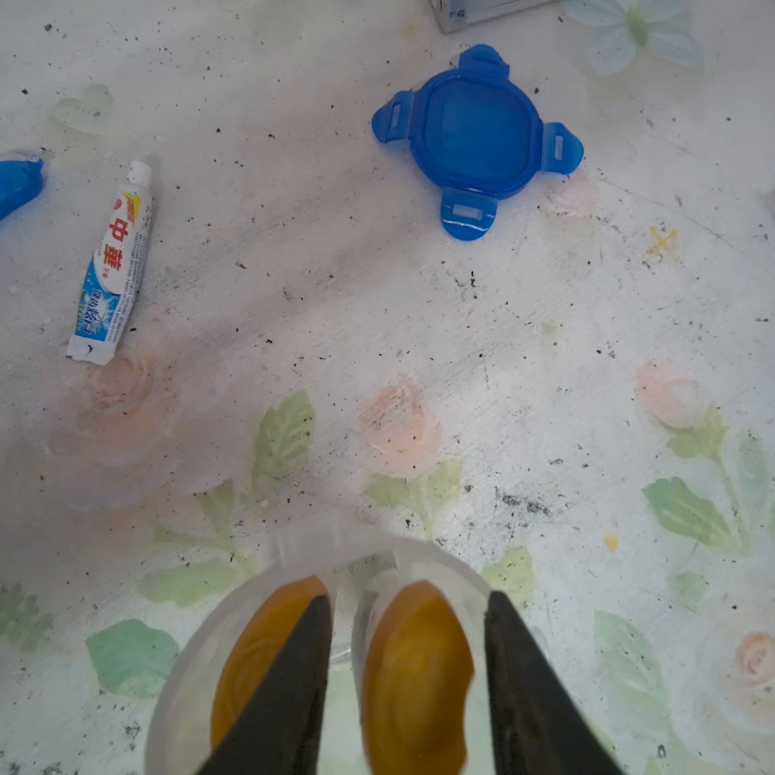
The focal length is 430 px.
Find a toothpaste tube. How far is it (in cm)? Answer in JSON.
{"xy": [113, 276], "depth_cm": 23.2}
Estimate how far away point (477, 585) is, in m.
0.222
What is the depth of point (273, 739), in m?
0.061
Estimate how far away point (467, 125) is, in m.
0.272
